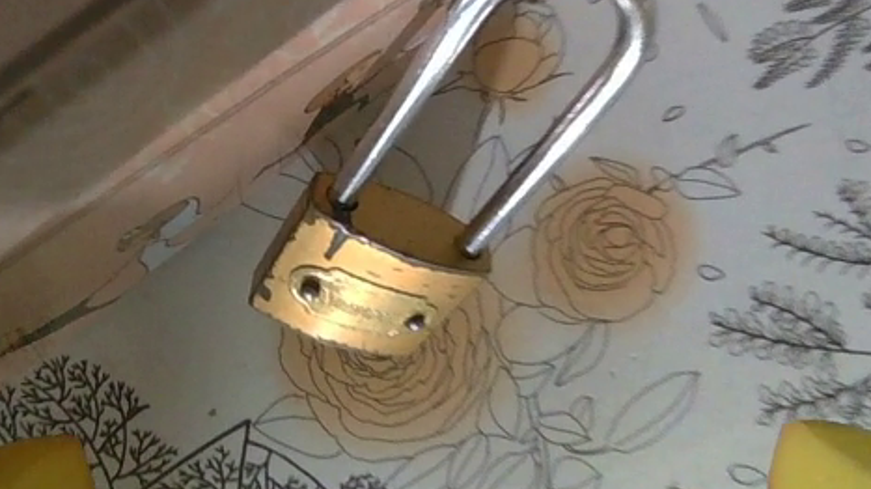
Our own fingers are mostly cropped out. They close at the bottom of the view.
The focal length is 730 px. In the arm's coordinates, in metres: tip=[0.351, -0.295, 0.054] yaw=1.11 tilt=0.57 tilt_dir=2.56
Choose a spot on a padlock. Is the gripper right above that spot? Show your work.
Padlock: at (368, 265)
Where the gripper would land: (413, 418)
Offset right in the picture ~ -0.008 m
Offset up in the picture ~ 0.026 m
Picture right, in the arm's axes = (cos(yaw), sin(yaw)) = (cos(1.11), sin(1.11)) = (0.445, 0.896)
Picture up, in the arm's axes = (-sin(yaw), cos(yaw)) = (-0.896, 0.445)
Move = offset right * picture right + offset up * picture up = -0.008 * (0.445, 0.896) + 0.026 * (-0.896, 0.445) = (-0.027, 0.004) m
New position = tip + move = (0.351, -0.295) + (-0.027, 0.004) = (0.324, -0.291) m
Distance to move = sqrt((-0.027)**2 + 0.004**2) = 0.027 m
Lined up (within 0.02 m)? 0.027 >= 0.02, so no
